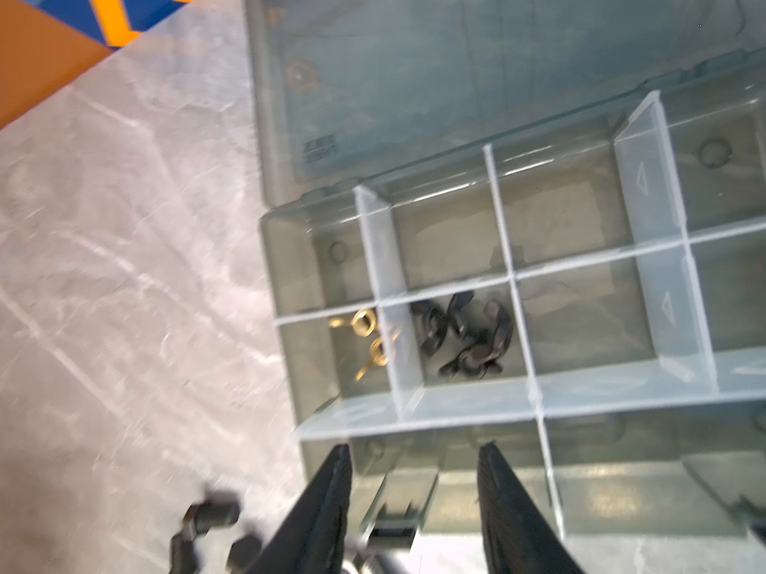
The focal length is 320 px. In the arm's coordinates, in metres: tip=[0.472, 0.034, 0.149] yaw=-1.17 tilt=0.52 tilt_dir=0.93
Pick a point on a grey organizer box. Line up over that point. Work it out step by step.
Grey organizer box: pixel (753, 252)
Where the gripper would land: (470, 356)
Error right in the image ~ 0.155 m
Error up in the image ~ 0.065 m
Image right, in the arm's axes = (cos(yaw), sin(yaw)) = (cos(-1.17), sin(-1.17)) = (0.390, -0.921)
Image up, in the arm's axes = (-sin(yaw), cos(yaw)) = (0.921, 0.390)
Move = error right * image right + error up * image up = 0.155 * (0.390, -0.921) + 0.065 * (0.921, 0.390) = (0.120, -0.117) m
Goal = tip + move = (0.472, 0.034) + (0.120, -0.117) = (0.592, -0.083) m
Distance to move = sqrt(0.120**2 + (-0.117)**2) = 0.168 m
Lined up to begin with (within 0.02 m)? 0.168 >= 0.02, so no
